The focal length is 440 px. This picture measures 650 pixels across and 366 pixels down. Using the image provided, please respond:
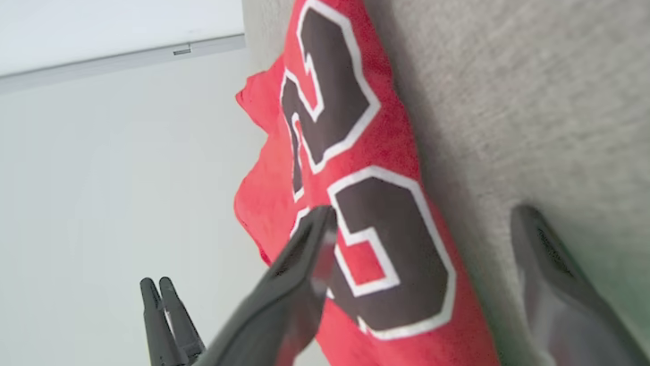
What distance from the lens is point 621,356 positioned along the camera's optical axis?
5.9 cm

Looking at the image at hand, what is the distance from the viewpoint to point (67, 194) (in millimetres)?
881

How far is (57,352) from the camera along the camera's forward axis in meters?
0.841

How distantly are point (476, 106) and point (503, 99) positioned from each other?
0.012 metres

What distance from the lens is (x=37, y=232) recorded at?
2.818ft

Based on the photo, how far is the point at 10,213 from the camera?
0.858 m

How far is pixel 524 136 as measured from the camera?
0.293 ft

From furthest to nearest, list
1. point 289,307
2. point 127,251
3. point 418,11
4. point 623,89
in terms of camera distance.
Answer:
point 127,251 → point 418,11 → point 289,307 → point 623,89

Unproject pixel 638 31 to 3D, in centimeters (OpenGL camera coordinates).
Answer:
(4.4, 2.2, -5.5)

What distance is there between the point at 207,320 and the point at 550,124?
2.874 feet

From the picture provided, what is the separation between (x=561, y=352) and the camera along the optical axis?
2.71 inches

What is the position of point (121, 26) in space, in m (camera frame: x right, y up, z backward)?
(-0.366, 0.286, -0.887)

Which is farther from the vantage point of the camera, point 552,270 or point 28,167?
point 28,167

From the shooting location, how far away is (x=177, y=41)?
976mm

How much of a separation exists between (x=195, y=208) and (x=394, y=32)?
2.675 feet

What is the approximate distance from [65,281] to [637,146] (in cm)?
95.2

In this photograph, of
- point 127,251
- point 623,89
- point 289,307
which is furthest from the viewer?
point 127,251

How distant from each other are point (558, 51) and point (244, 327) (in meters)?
0.072

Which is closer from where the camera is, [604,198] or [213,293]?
[604,198]

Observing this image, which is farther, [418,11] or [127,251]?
[127,251]

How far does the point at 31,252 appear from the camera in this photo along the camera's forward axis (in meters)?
0.854

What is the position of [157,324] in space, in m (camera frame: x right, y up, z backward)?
(-0.140, -0.121, -0.404)

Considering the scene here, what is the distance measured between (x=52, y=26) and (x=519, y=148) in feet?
3.066
